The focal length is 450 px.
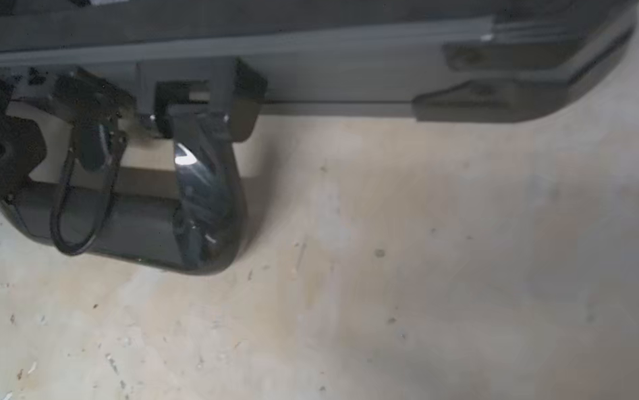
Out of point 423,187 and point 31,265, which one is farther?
point 31,265

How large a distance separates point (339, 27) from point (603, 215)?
8.3 centimetres

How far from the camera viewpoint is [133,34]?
125 millimetres

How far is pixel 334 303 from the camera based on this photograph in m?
0.147

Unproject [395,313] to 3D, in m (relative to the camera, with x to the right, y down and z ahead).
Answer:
(0.023, 0.033, 0.138)

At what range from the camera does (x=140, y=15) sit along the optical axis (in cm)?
12.6

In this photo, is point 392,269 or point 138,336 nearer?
point 392,269

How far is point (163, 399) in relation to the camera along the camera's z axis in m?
0.166

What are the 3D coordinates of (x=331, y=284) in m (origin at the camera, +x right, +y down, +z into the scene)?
(0.004, 0.026, 0.148)

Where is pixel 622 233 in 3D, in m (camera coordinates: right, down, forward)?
(0.079, 0.008, 0.119)

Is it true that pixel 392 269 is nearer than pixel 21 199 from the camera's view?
Yes

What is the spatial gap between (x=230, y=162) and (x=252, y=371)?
0.068 metres

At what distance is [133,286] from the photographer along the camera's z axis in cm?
18.2

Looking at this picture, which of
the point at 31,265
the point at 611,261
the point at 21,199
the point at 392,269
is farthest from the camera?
the point at 31,265

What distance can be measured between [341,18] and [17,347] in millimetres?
203

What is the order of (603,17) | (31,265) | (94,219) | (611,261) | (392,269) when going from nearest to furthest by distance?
(603,17)
(611,261)
(392,269)
(94,219)
(31,265)

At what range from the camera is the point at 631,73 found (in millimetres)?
125

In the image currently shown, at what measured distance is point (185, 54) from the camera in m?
0.122

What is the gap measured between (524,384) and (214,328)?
103 millimetres

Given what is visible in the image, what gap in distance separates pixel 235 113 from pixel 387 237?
0.192 ft

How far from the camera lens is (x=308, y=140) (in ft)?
0.530

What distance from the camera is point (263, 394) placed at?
0.494 feet
